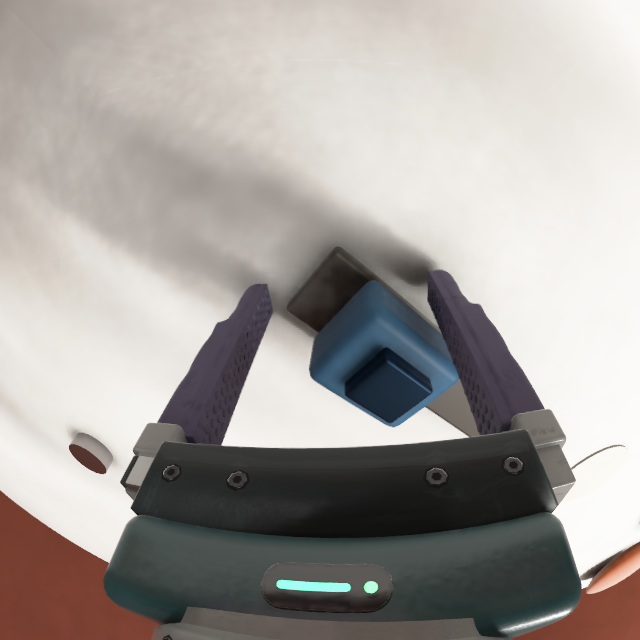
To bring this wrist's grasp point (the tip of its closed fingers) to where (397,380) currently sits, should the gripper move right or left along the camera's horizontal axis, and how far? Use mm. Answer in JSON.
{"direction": "right", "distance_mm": 18}

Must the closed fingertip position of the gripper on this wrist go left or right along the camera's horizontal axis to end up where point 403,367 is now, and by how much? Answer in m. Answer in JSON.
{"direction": "right", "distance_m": 0.020}

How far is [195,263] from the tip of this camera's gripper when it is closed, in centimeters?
8.7

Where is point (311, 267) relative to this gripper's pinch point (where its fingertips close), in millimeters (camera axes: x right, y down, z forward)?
(-19, -13, 6)

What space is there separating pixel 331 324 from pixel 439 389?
6.1 centimetres

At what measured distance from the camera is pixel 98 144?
141 mm

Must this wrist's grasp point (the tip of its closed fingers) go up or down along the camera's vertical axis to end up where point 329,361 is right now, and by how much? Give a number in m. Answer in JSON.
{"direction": "down", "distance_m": 0.033}

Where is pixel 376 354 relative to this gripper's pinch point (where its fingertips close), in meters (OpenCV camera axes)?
(0.010, 0.029, -0.028)

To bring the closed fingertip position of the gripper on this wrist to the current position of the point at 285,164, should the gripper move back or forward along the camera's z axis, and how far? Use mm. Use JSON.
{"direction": "back", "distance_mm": 20}

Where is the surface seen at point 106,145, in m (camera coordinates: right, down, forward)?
(-0.120, -0.098, 0.142)

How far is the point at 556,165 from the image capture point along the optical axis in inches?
5.12

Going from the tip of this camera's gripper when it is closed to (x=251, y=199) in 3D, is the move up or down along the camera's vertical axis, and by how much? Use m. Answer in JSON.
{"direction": "up", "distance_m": 0.046}

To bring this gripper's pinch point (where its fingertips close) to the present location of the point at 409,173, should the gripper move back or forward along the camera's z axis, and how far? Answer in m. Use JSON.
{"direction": "back", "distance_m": 0.023}

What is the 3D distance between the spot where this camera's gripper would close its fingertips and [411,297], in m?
0.037

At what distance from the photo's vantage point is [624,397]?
0.206m

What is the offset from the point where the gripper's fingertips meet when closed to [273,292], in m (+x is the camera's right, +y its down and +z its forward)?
(-0.040, -0.001, 0.015)

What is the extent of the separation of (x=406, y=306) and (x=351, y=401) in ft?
0.173

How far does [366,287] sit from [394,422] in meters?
0.070

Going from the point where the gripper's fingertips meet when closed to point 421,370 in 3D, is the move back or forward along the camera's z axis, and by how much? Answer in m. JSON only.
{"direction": "back", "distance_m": 0.024}

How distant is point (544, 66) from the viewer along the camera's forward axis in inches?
4.10
